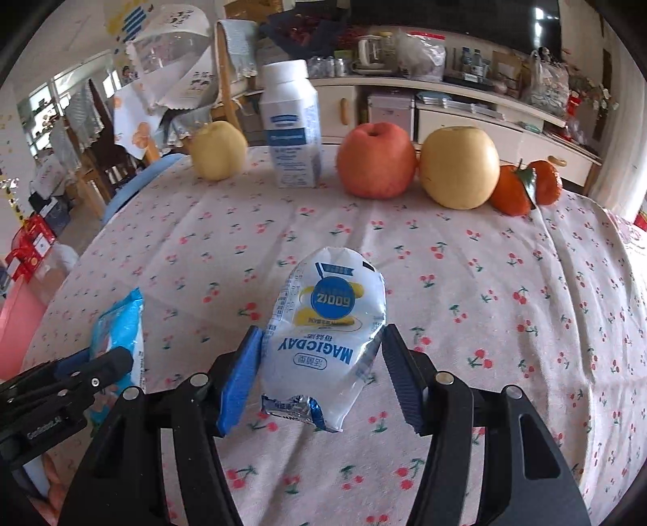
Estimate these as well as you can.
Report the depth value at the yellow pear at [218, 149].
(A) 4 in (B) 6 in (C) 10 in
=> (C)
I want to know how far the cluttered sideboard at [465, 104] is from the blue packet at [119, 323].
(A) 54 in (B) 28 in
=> (A)
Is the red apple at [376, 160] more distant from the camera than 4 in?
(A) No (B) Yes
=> (B)
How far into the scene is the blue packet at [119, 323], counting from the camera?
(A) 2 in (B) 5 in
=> (B)
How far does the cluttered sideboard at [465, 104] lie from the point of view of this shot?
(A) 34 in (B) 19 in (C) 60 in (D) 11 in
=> (A)
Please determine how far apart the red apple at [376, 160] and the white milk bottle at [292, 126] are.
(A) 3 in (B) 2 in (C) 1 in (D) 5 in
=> (A)
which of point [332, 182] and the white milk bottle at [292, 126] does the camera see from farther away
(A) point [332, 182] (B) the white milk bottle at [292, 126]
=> (A)
